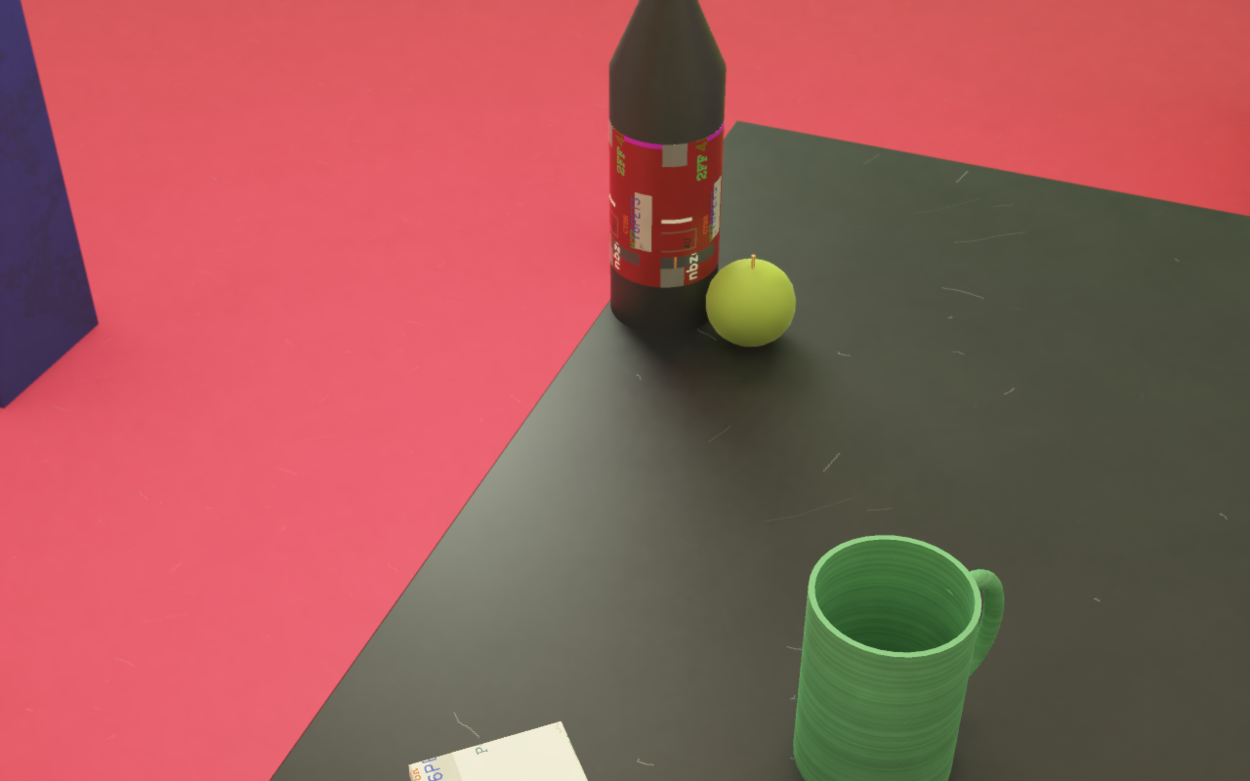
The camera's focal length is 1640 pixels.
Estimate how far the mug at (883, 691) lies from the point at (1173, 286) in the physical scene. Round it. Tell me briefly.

It's about 22 inches.

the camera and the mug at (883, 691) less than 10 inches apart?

No.

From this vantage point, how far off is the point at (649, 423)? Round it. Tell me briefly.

42 inches or so.

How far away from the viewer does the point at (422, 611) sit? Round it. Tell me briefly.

Maybe 37 inches.

